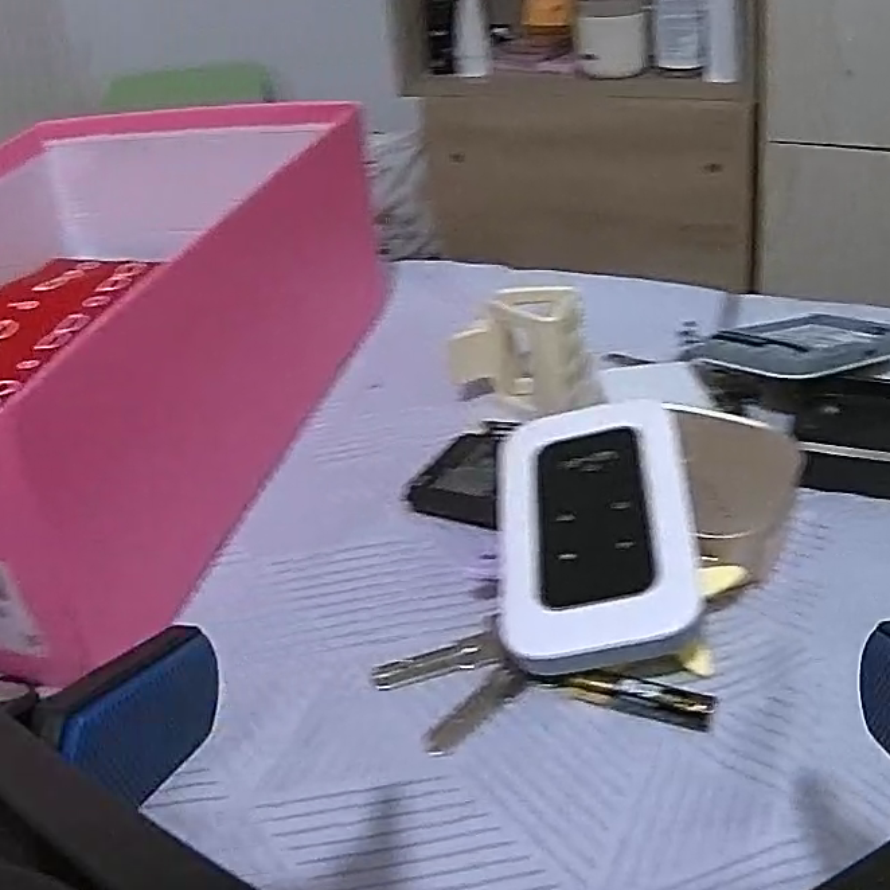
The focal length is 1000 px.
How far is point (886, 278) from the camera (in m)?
1.267
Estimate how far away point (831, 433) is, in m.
0.388
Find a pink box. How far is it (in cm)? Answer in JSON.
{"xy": [84, 504], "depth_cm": 28.2}
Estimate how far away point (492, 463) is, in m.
0.391
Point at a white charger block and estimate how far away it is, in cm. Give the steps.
Position in the image: (600, 558)
Opposite edges: (502, 550), (694, 526)
Size in pixels = sqrt((694 - 502)^2 + (550 - 526)^2) = 193 px
True size: about 6.1 cm
Distance from the camera = focal length * true size / size in pixels = 1000 * 6.1 / 193 = 31.6 cm
